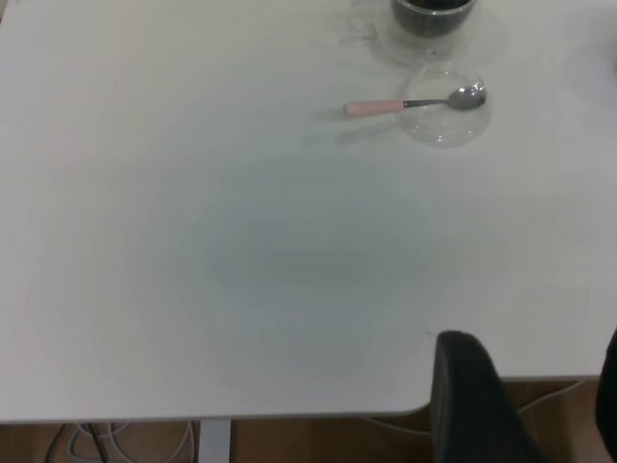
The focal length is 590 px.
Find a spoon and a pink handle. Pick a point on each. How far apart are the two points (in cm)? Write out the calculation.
Spoon: pixel (469, 96), depth ≈ 56.3 cm
Pink handle: pixel (357, 108), depth ≈ 56.0 cm
Difference in the image plane ≈ 10.8 cm
Depth difference = 56.3 − 56.0 = 0.3 cm
Straight-line distance = √(difference in the image plane² + depth difference²) = √(10.8² + 0.3²) = 10.8 cm
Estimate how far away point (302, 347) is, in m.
0.468
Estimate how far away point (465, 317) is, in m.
0.478
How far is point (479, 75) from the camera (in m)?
0.579
